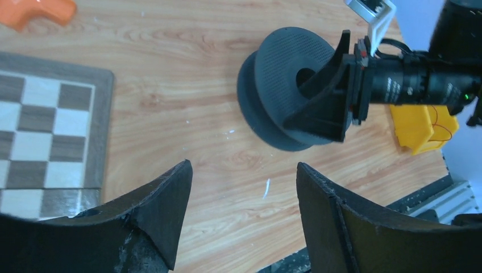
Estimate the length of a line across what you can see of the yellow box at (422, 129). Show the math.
Real size ~ 13.6 cm
Edges: (395, 129), (457, 129)
Size in pixels = 457 - 395 = 62 px
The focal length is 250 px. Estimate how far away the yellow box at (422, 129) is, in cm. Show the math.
Distance = focal length * real size / size in pixels = 250 * 13.6 / 62 = 54.8 cm
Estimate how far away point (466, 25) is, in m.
0.214
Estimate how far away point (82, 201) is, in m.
0.261
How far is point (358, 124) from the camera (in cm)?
30.3
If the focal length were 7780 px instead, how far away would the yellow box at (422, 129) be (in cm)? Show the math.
Distance = focal length * real size / size in pixels = 7780 * 13.6 / 62 = 1706.6 cm
